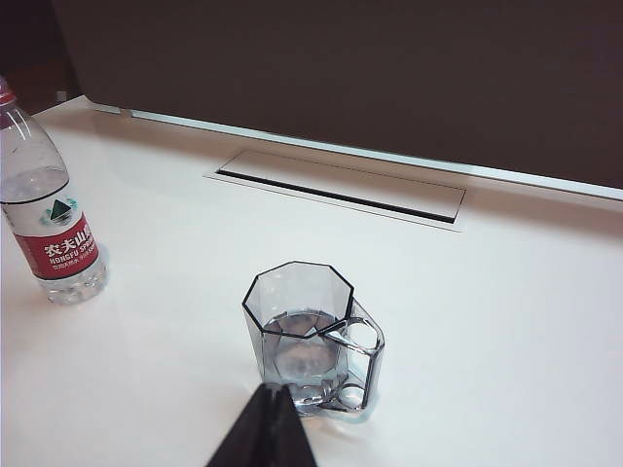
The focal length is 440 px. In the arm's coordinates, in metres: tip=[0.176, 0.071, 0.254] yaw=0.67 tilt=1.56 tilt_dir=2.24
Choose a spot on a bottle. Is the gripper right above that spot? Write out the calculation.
Bottle: at (40, 203)
Going straight down, the gripper lands: below the picture
Offset right in the picture: about -0.245 m
Offset up in the picture: about 0.285 m
Picture right, in the arm's axes = (cos(yaw), sin(yaw)) = (cos(0.67), sin(0.67)) = (0.784, 0.621)
Picture up, in the arm's axes = (-sin(yaw), cos(yaw)) = (-0.621, 0.784)
Move = offset right * picture right + offset up * picture up = -0.245 * (0.784, 0.621) + 0.285 * (-0.621, 0.784) = (-0.369, 0.071) m
Goal = tip + move = (0.176, 0.071) + (-0.369, 0.071) = (-0.193, 0.142) m
Length of the move = sqrt((-0.369)^2 + 0.071^2) = 0.376 m
Lined up (within 0.02 m)? 0.376 >= 0.02, so no
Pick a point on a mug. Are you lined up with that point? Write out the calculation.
Mug: at (304, 311)
Going straight down, the gripper lands: below the picture
Offset right in the picture: about -0.007 m
Offset up in the picture: about 0.222 m
Picture right, in the arm's axes = (cos(yaw), sin(yaw)) = (cos(0.67), sin(0.67)) = (0.784, 0.621)
Picture up, in the arm's axes = (-sin(yaw), cos(yaw)) = (-0.621, 0.784)
Move = offset right * picture right + offset up * picture up = -0.007 * (0.784, 0.621) + 0.222 * (-0.621, 0.784) = (-0.143, 0.170) m
Goal = tip + move = (0.176, 0.071) + (-0.143, 0.170) = (0.033, 0.241) m
Length of the move = sqrt((-0.143)^2 + 0.170^2) = 0.222 m
Lined up (within 0.02 m)? 0.222 >= 0.02, so no
